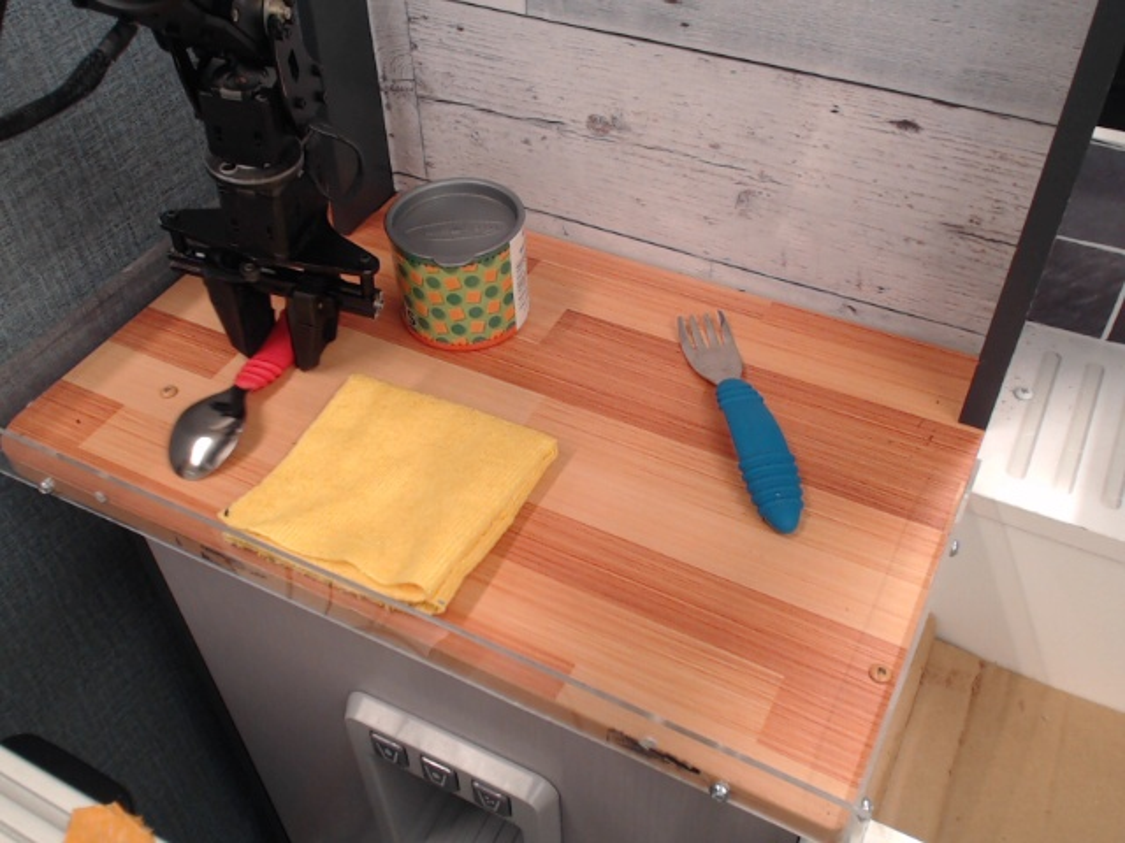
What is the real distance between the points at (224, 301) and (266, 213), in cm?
6.1
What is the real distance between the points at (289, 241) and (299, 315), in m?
0.036
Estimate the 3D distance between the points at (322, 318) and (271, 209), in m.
0.059
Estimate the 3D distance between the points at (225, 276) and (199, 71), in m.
0.095
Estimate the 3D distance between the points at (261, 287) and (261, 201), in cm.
5.7
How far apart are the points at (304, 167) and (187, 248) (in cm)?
7.6
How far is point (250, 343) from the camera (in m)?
0.519
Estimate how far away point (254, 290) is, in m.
0.495
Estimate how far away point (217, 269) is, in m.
0.484
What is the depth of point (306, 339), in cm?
49.6
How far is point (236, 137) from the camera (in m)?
0.426
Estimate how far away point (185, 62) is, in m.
0.410
